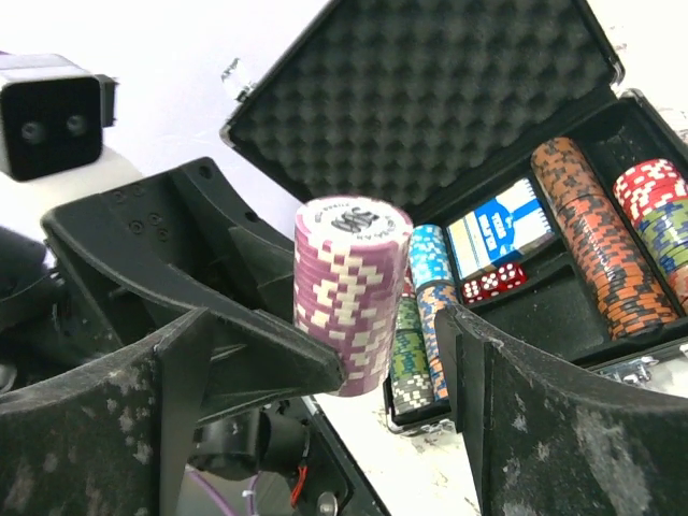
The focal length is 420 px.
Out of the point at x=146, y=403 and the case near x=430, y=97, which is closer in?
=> The point at x=146, y=403.
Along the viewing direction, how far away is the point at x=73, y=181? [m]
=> 0.179 metres.
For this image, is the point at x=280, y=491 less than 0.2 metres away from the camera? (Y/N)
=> N.
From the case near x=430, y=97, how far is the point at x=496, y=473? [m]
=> 0.338 metres.
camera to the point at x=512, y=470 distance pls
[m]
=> 0.091 metres.
